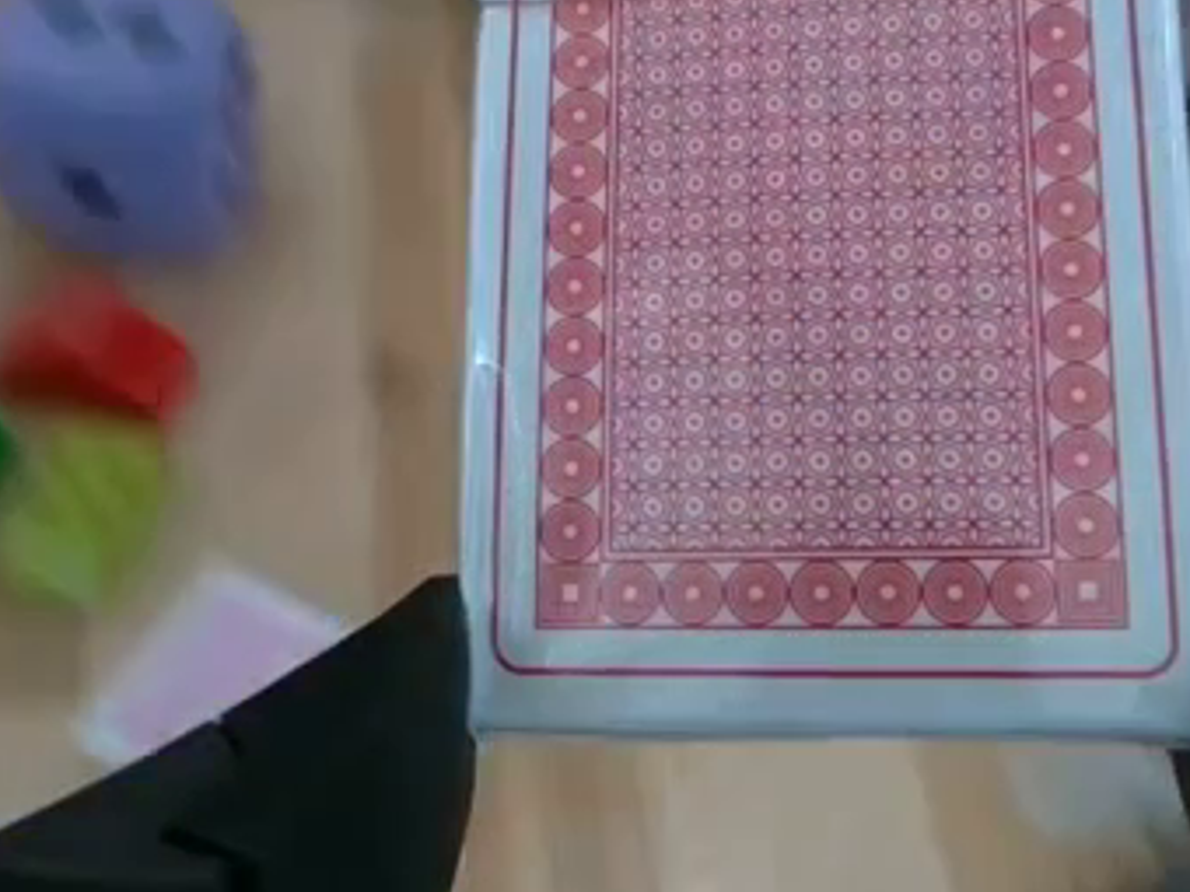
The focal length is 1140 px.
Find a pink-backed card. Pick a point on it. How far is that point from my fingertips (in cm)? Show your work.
Where the fingertips would meet: pixel (825, 630), depth: about 10.9 cm
Pink-backed card: pixel (838, 522), depth: about 9.8 cm
Ahead = object depth - fingertip depth = 9.8 - 10.9 = -1.1 cm
Right of the fingertips: about 0.0 cm
Down from the fingertips: about -1.1 cm
Total distance = sqrt(ahead^2 + right^2 + down^2) = sqrt((-1.1)^2 + 0.0^2 + (-1.1)^2) = 1.6 cm
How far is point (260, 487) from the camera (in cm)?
39.4
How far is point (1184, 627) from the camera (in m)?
0.094
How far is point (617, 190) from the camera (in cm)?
10.8
